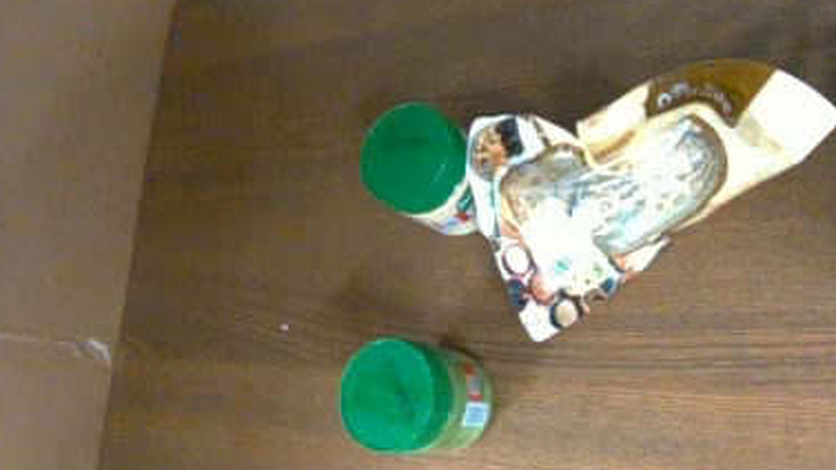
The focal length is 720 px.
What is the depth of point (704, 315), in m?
0.432
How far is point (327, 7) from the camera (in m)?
0.616
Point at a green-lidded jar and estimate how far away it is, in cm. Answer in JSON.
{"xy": [415, 393], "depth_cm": 41.0}
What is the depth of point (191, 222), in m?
0.635
